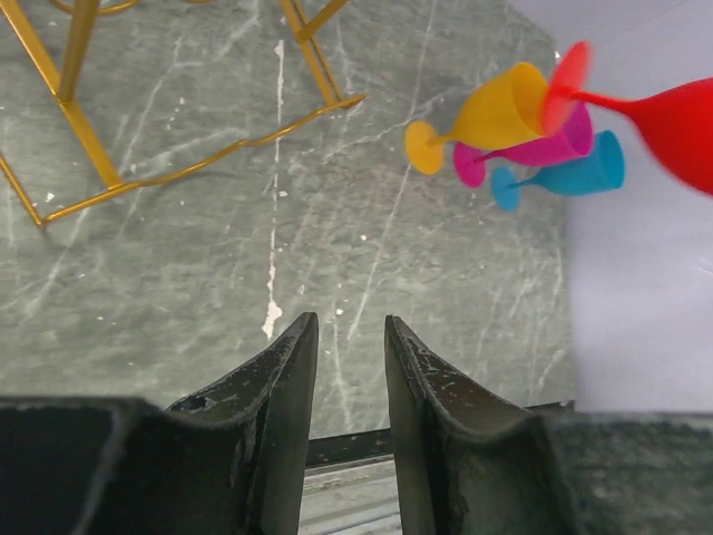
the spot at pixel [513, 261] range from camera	27.5 in
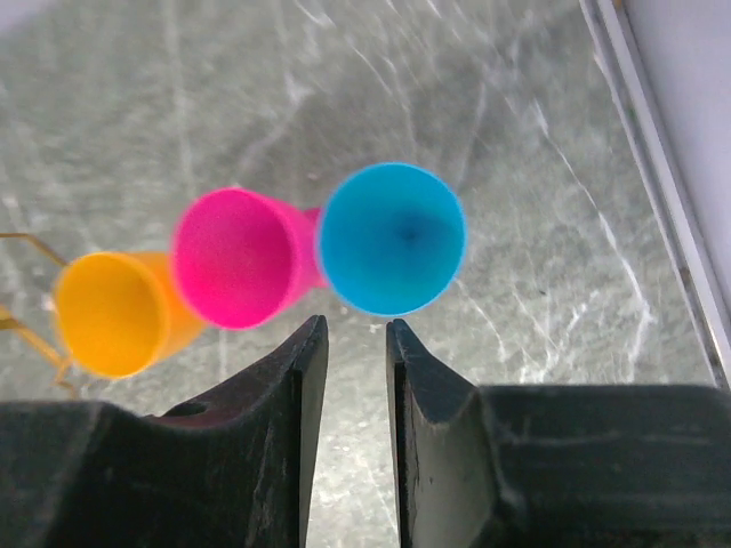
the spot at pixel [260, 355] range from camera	17.6 in
